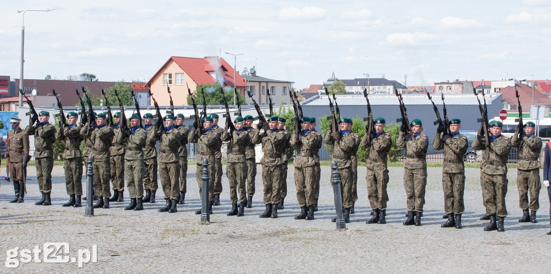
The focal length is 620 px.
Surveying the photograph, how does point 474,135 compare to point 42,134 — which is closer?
point 42,134

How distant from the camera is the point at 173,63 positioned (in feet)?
208

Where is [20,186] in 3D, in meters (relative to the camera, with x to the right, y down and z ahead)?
(-5.44, 1.05, 13.15)

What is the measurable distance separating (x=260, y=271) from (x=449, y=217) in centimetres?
412

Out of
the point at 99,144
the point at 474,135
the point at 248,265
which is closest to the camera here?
the point at 248,265

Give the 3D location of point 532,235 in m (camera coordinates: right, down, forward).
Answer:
(3.82, 1.46, 9.14)

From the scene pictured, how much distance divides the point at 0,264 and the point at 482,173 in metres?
7.07

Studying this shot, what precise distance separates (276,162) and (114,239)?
11.0 feet

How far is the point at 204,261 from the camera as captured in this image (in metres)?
7.42

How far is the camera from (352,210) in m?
11.4

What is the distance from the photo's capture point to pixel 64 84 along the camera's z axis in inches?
2992

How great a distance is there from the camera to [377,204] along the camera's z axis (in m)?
10.2

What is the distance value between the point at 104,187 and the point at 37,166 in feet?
5.56

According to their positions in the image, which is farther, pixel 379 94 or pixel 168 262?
pixel 379 94

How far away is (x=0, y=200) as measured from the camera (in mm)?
13641

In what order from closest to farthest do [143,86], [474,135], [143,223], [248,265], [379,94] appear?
[248,265]
[143,223]
[474,135]
[379,94]
[143,86]

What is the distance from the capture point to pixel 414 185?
32.7ft

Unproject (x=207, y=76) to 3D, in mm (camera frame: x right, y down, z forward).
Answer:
(-6899, -6190, 62375)

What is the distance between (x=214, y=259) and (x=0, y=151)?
19855 mm

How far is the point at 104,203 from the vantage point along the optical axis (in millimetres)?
12297

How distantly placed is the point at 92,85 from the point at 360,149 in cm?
5953

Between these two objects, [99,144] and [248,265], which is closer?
[248,265]

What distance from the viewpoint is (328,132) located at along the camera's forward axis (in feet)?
35.2
